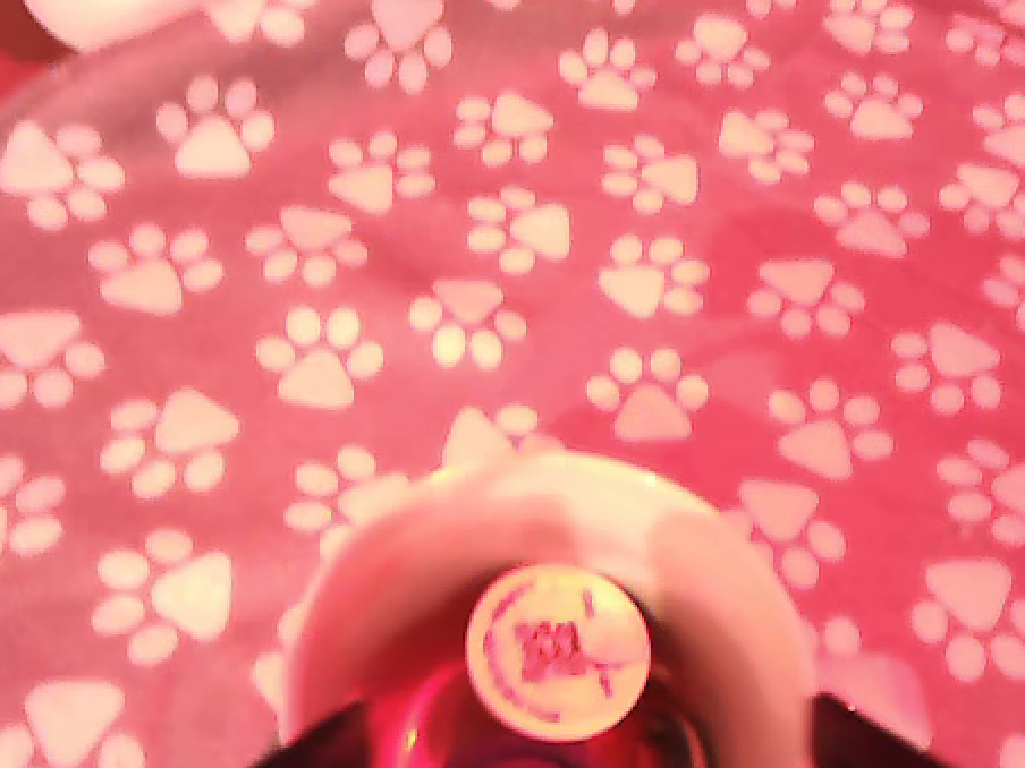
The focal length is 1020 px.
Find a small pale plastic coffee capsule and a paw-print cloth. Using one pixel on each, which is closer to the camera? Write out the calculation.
Small pale plastic coffee capsule: at (561, 653), depth ≈ 19.2 cm
Paw-print cloth: at (867, 243), depth ≈ 31.5 cm
Depths: 19.2 < 31.5
Answer: small pale plastic coffee capsule
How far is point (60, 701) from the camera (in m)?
0.224
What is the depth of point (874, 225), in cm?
31.9
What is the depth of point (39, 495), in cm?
24.8
